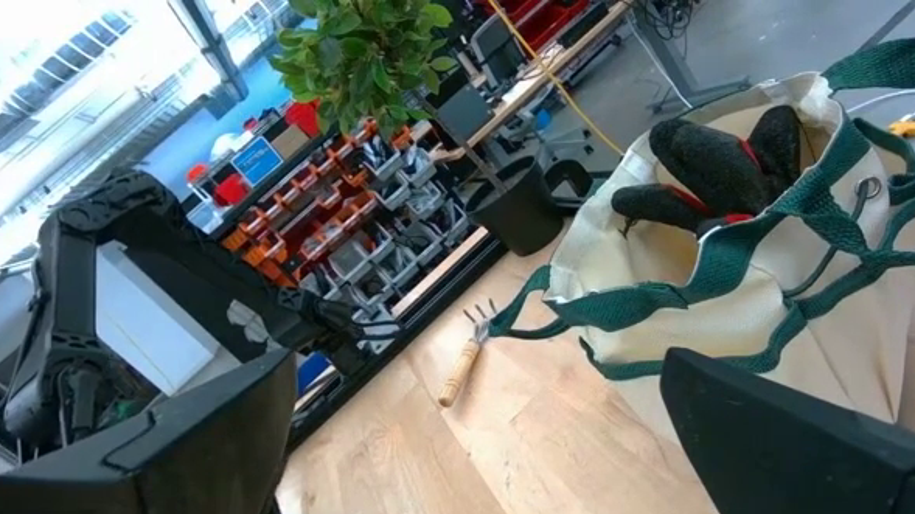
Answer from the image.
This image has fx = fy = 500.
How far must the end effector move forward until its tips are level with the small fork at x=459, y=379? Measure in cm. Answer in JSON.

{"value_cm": 37.7}

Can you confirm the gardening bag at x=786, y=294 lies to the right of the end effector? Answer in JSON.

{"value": true}

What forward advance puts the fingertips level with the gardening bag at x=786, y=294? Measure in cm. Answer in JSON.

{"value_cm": 9.1}

